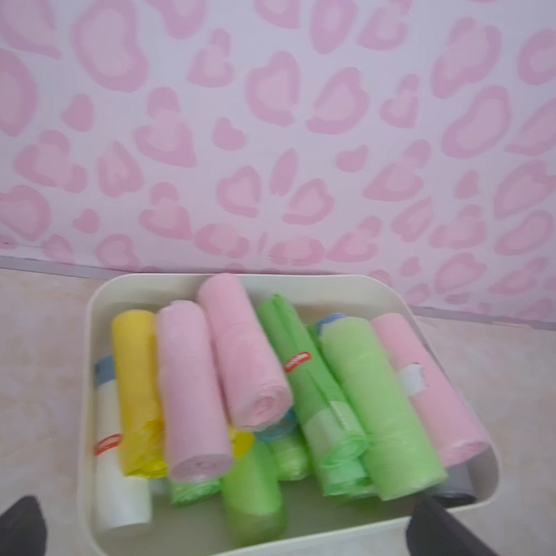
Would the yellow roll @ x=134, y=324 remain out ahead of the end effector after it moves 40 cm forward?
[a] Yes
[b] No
[b] No
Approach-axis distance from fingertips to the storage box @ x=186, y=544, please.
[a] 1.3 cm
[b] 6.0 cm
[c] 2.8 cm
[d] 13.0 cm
[d] 13.0 cm
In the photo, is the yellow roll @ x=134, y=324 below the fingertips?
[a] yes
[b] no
[b] no
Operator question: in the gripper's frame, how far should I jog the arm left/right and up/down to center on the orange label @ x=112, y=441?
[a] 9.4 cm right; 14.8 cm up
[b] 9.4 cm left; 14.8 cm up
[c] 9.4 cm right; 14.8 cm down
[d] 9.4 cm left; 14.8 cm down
[d] 9.4 cm left; 14.8 cm down
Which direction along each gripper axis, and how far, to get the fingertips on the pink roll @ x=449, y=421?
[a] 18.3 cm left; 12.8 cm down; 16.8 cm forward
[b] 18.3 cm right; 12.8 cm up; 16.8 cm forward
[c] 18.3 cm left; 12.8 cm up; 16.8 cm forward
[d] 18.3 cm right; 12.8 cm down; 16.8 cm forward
[d] 18.3 cm right; 12.8 cm down; 16.8 cm forward
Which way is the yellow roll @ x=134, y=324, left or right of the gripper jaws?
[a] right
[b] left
[b] left
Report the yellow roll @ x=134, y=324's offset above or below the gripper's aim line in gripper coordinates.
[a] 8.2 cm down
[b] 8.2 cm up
[a] 8.2 cm down
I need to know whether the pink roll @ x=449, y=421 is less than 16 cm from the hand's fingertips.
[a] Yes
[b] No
[b] No
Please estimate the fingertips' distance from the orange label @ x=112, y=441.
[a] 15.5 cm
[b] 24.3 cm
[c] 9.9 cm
[b] 24.3 cm
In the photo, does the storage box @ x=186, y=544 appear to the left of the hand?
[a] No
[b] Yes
[b] Yes
